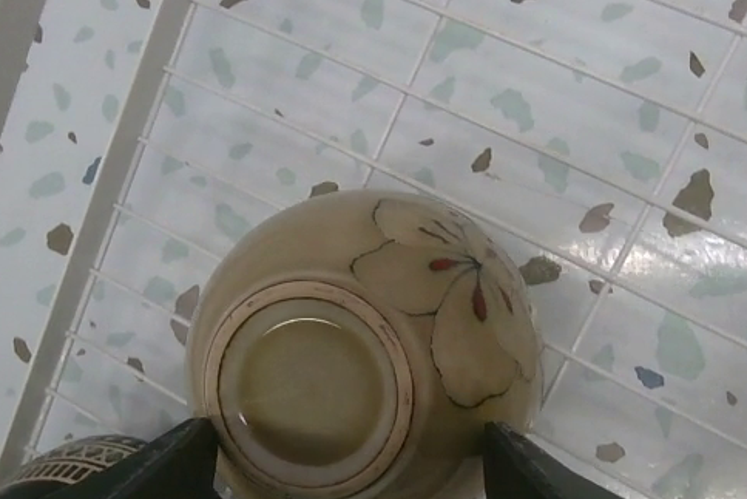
Would carrying the dish rack near (579, 102) to the tan bowl near (363, 331) move it farther from the camera or closer to the camera?
Answer: closer
As the image shows it, is the dish rack near (579, 102) left or right of the tan bowl near (363, 331)?
Answer: right
The dish rack near (579, 102) won't move. To reach it, does the tan bowl near (363, 331) go up or down in the image?
Answer: up
